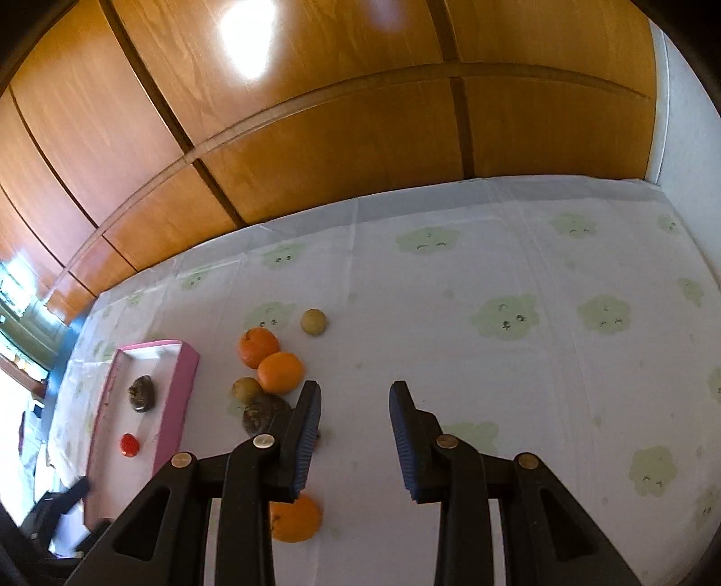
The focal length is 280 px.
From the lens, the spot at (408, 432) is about 8.8 centimetres away.
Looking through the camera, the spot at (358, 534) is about 14.9 centimetres away.
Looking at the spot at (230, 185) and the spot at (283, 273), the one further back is the spot at (230, 185).
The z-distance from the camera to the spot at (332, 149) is 32.8 centimetres.
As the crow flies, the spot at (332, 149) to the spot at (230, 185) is 17.5 centimetres.
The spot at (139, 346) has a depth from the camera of 29.7 centimetres.
